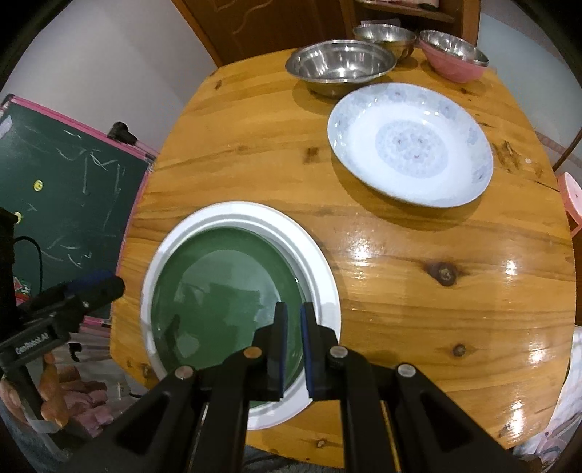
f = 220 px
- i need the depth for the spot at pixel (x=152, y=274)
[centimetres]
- about 22.5 cm
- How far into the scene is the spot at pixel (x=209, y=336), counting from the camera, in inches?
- about 7.7 in
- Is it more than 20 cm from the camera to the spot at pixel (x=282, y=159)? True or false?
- true
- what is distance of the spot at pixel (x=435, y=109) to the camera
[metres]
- about 0.185 m
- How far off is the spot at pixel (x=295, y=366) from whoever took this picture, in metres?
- about 0.160 m
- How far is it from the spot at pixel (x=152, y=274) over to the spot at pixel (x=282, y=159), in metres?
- about 0.204 m
